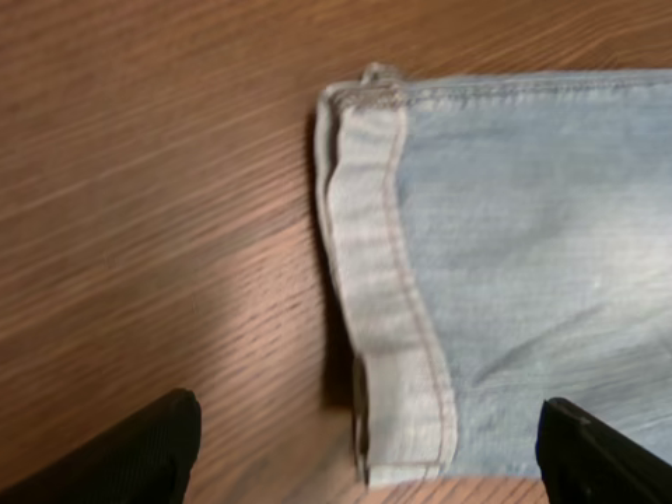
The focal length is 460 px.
Within 2 cm, is the end effector aimed at the hem seen at x=385, y=280? Yes or no?
no

If the end effector travels 30 cm straight along where it's pointed, does it stop short of the hem seen at x=385, y=280? Yes or no?
no

